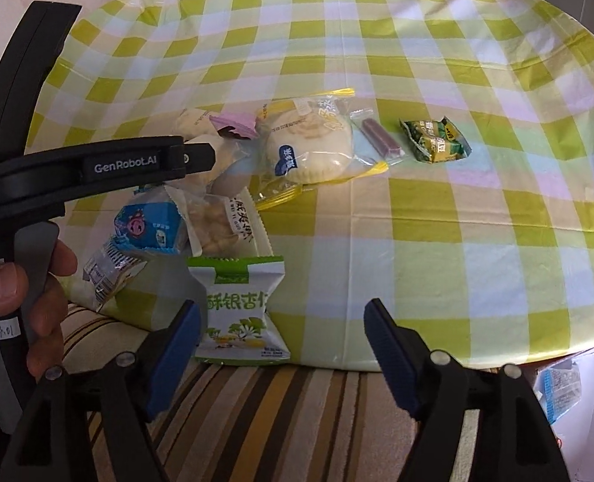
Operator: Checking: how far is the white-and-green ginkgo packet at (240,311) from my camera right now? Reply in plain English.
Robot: The camera is separated from the white-and-green ginkgo packet at (240,311) by 14.6cm.
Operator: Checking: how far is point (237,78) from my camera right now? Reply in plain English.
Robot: The camera is separated from point (237,78) by 30.5cm.
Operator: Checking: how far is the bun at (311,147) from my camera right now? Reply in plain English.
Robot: The camera is separated from the bun at (311,147) by 17.9cm.
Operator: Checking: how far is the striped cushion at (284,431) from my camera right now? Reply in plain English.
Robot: The camera is separated from the striped cushion at (284,431) by 11.2cm.
